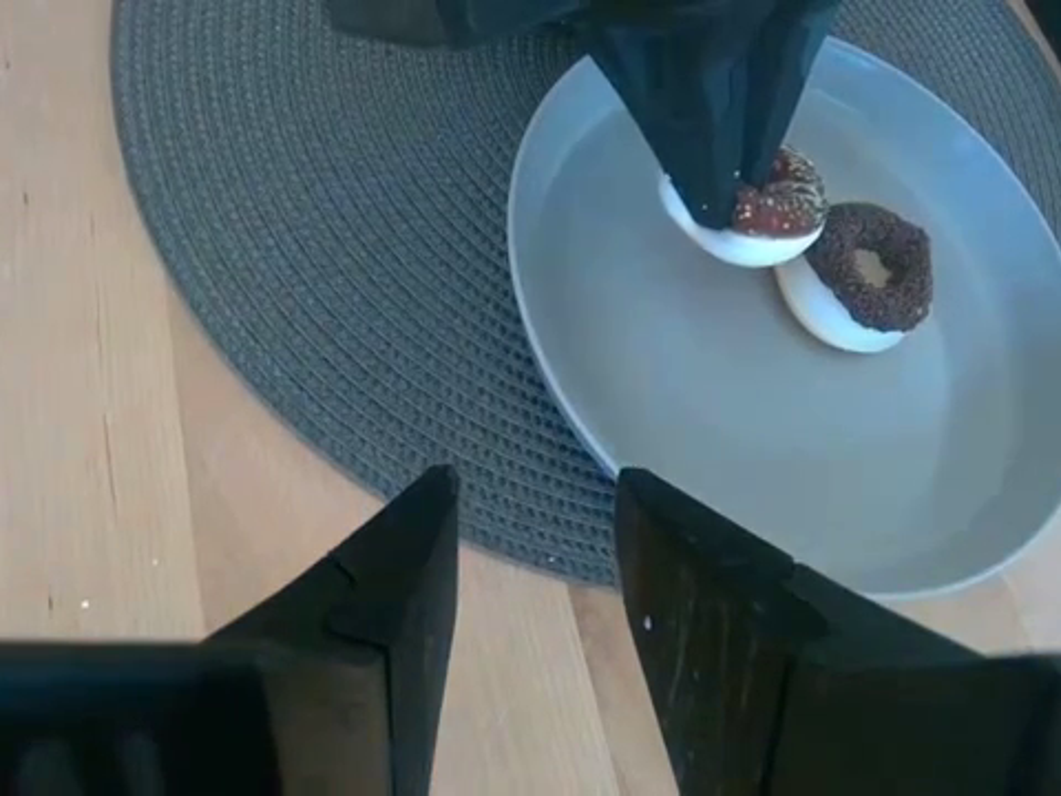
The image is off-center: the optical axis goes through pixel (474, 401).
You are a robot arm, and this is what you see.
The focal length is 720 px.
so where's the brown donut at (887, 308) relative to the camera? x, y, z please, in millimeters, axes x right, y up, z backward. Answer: (126, 27, -215)
